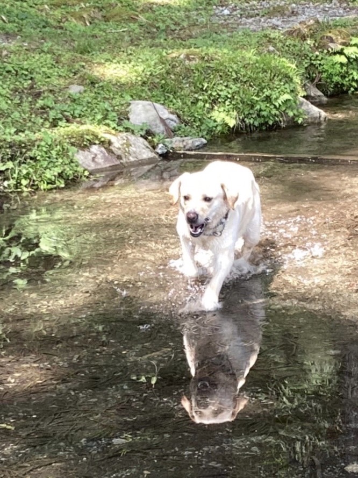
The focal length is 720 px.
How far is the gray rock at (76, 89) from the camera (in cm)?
1162.5
